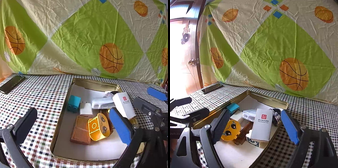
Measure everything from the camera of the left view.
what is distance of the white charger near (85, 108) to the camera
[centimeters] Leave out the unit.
23.6
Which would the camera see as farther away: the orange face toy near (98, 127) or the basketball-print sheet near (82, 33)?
basketball-print sheet
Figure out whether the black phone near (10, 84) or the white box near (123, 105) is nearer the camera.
white box
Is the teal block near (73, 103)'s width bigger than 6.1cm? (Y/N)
N.
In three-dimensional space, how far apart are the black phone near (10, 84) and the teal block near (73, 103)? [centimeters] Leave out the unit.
32.5
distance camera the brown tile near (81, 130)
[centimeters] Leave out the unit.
17.4
